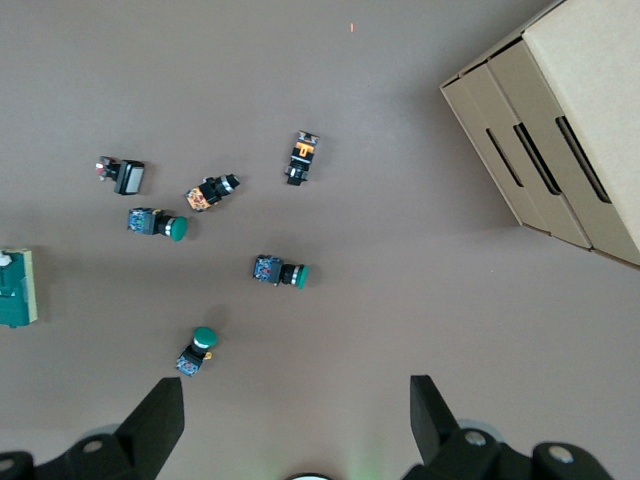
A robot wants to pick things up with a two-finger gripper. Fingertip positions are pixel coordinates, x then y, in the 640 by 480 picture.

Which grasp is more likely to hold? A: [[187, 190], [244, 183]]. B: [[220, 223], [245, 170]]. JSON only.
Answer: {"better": "A", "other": "slips"}

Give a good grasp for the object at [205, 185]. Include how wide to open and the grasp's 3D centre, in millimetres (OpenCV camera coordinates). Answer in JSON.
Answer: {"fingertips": [[204, 173], [226, 204]], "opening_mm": 56, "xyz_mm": [-160, -78, 579]}

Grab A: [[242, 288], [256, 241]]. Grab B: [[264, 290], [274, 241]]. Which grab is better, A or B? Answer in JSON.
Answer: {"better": "B", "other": "slips"}

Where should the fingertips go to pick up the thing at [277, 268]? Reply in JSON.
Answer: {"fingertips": [[278, 286], [285, 251]]}

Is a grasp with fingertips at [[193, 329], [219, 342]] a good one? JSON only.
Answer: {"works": true}

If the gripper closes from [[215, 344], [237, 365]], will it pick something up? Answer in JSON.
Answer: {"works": false, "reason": "misses"}

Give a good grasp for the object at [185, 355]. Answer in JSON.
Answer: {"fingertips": [[184, 342], [213, 360]]}

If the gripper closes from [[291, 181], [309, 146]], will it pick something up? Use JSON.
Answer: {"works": false, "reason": "too_narrow"}

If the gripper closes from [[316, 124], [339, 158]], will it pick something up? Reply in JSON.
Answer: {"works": false, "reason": "slips"}

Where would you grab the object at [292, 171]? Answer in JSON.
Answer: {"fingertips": [[286, 154], [318, 165]]}

